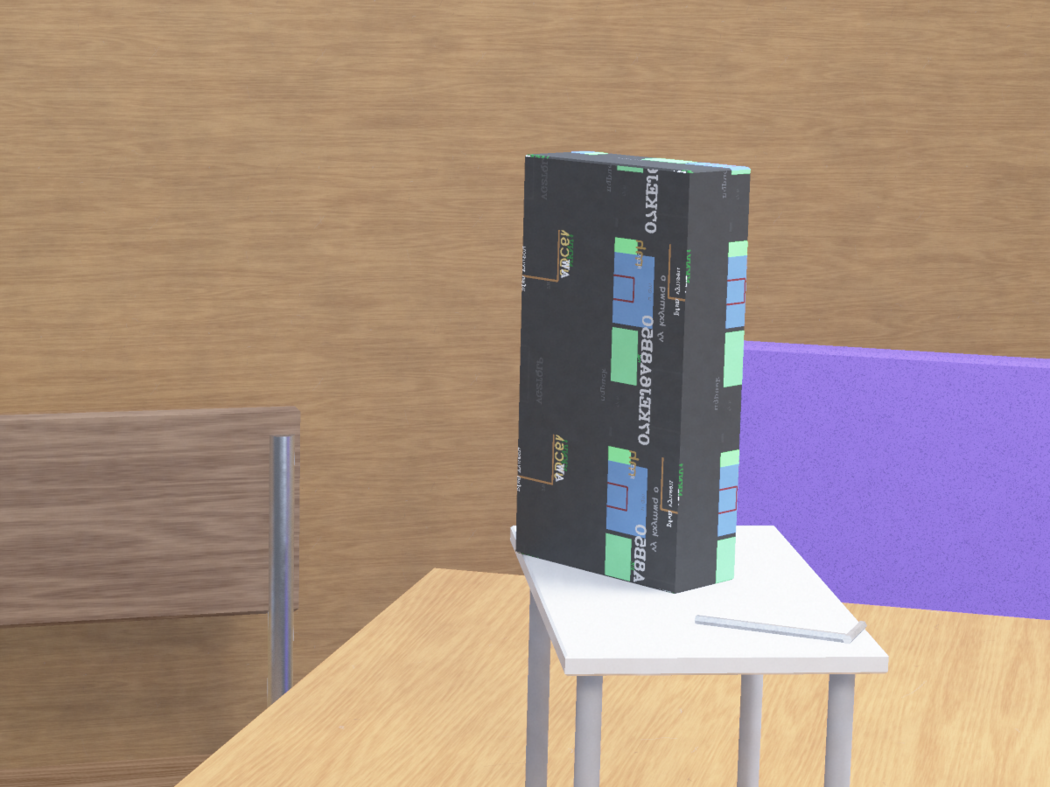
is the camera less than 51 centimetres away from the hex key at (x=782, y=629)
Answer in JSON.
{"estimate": false}
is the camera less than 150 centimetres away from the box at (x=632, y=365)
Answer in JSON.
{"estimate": true}
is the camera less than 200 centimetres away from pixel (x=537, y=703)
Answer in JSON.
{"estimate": true}
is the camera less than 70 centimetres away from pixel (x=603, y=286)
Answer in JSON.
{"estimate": false}
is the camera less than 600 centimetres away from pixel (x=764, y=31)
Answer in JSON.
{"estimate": true}
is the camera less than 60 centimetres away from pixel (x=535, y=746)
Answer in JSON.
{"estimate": false}
